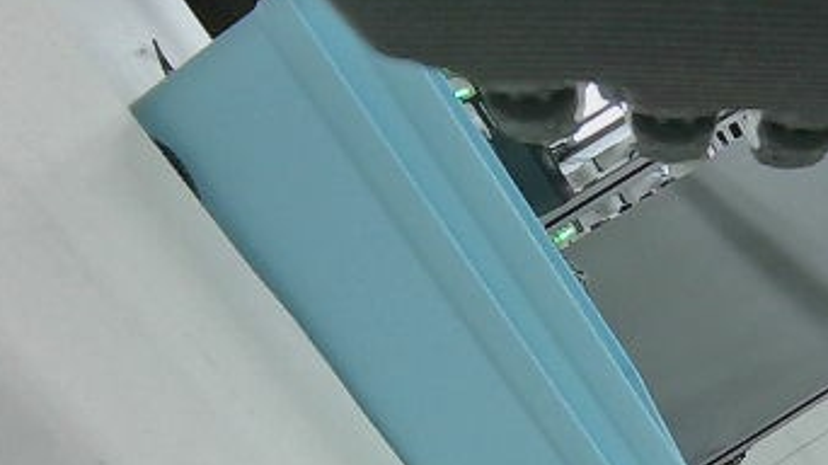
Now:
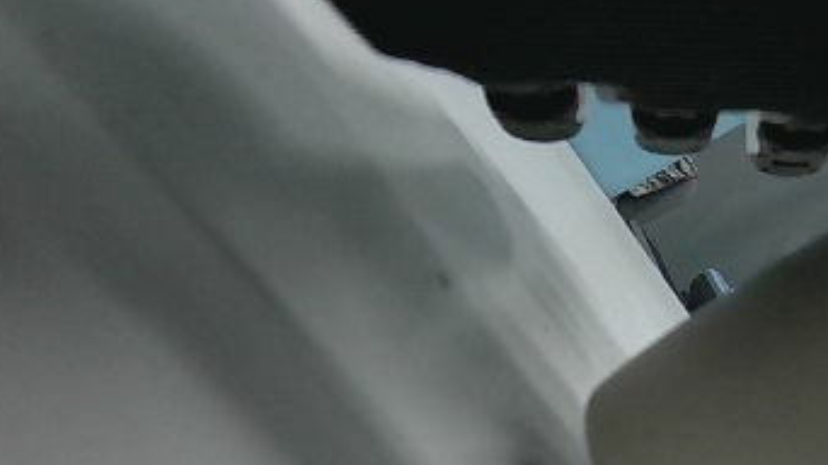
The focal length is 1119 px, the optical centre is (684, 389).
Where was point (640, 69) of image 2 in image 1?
on the gripper
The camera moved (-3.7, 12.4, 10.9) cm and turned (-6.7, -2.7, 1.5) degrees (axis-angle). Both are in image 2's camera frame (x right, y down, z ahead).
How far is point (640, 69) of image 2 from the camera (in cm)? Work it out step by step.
In image 1: it moves with the camera, so can't triangulate
Estimated depth ≈ 9.3 cm
